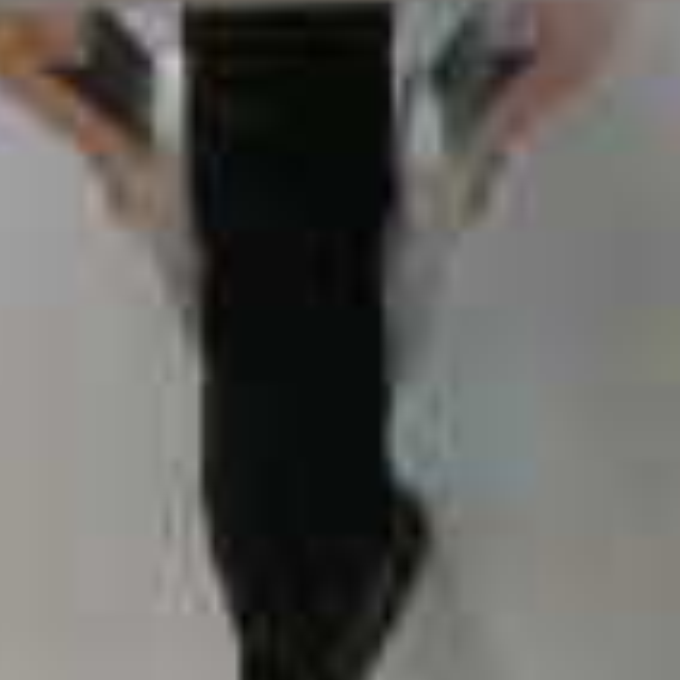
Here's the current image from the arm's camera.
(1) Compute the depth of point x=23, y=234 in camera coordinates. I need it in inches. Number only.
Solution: 11.3
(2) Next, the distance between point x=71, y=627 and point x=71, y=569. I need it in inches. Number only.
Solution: 0.7
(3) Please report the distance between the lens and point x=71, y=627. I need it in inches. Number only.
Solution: 11.7
